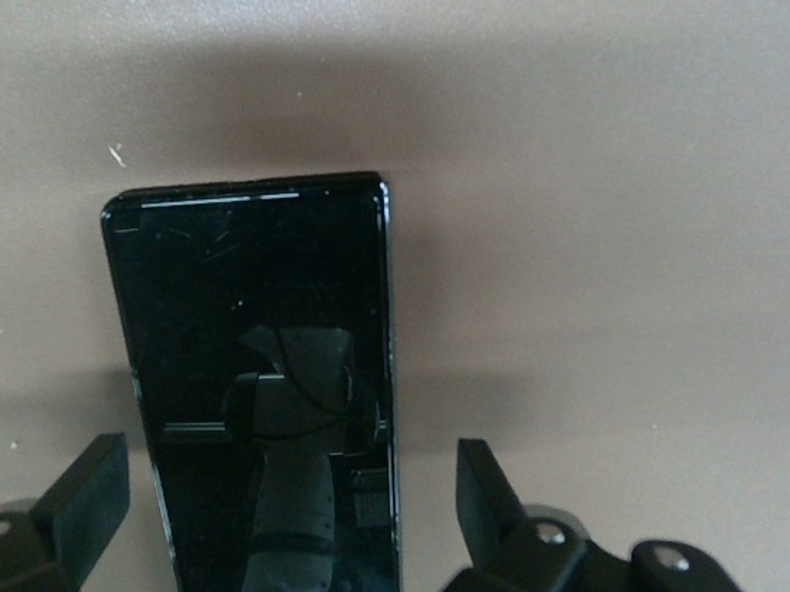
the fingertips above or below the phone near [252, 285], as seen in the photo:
Below.
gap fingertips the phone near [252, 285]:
0.06 meters.
